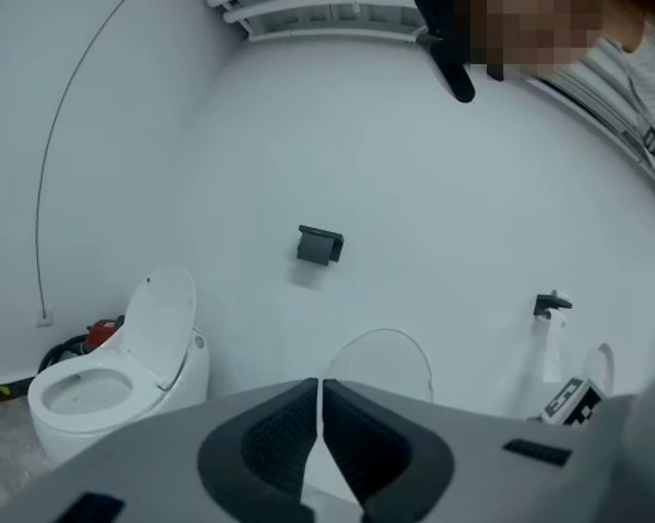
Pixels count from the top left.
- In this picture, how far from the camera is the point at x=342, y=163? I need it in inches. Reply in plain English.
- From the look of it, the point at x=342, y=163 is 36.5 inches from the camera.
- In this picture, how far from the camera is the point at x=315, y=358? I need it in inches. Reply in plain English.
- From the look of it, the point at x=315, y=358 is 32.8 inches from the camera.
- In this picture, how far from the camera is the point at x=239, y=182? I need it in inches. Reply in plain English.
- From the look of it, the point at x=239, y=182 is 39.0 inches from the camera.
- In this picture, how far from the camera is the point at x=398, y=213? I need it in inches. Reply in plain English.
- From the look of it, the point at x=398, y=213 is 34.0 inches from the camera.
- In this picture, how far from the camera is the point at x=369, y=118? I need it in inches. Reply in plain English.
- From the look of it, the point at x=369, y=118 is 37.1 inches from the camera.
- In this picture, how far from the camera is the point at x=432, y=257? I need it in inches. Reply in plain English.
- From the look of it, the point at x=432, y=257 is 32.4 inches from the camera.
